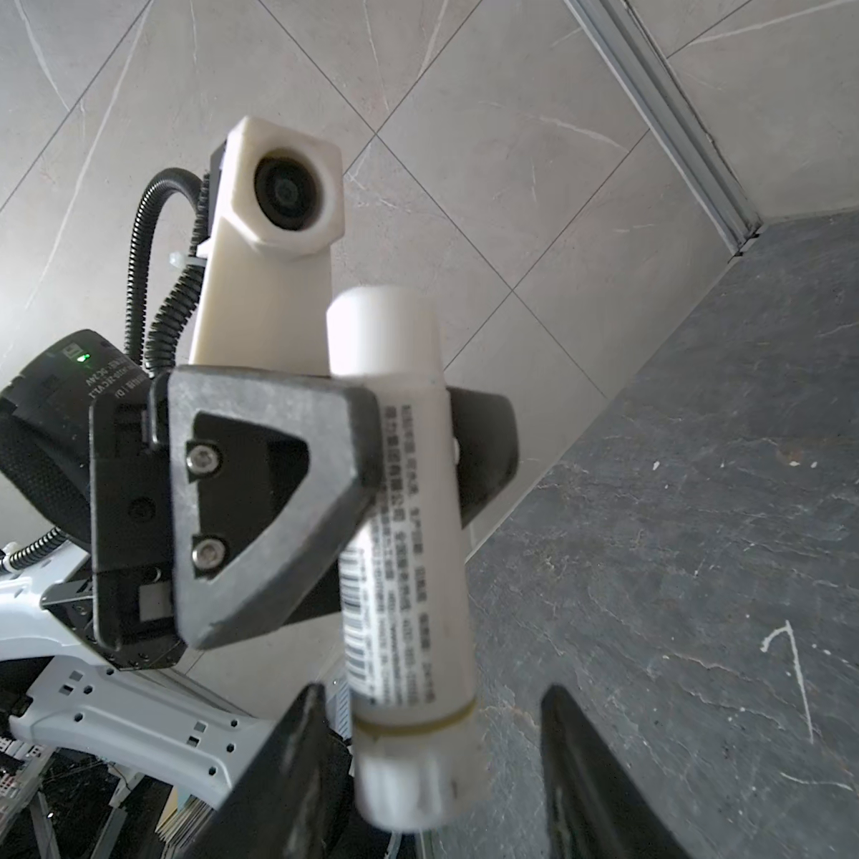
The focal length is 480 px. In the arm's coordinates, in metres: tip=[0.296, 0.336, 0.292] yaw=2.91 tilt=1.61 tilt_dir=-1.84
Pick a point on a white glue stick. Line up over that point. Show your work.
White glue stick: at (409, 595)
Spot straight below the gripper: (428, 704)
Offset right in the image ≈ 0.014 m (measured parallel to the ground, though from here the point appears left of the landing spot)
Offset up in the image ≈ 0.001 m
Image right, in the arm's axes = (cos(yaw), sin(yaw)) = (cos(2.91), sin(2.91)) = (-0.973, 0.230)
Image up, in the arm's axes = (-sin(yaw), cos(yaw)) = (-0.230, -0.973)
Move = offset right × image right + offset up × image up = 0.014 × (-0.973, 0.230) + 0.001 × (-0.230, -0.973) = (-0.014, 0.002) m
Target = tip + move = (0.296, 0.336) + (-0.014, 0.002) = (0.282, 0.338) m
Distance to move = √((-0.014)² + 0.002²) = 0.014 m
Already lined up (within 0.02 m)? 0.014 < 0.02, so yes
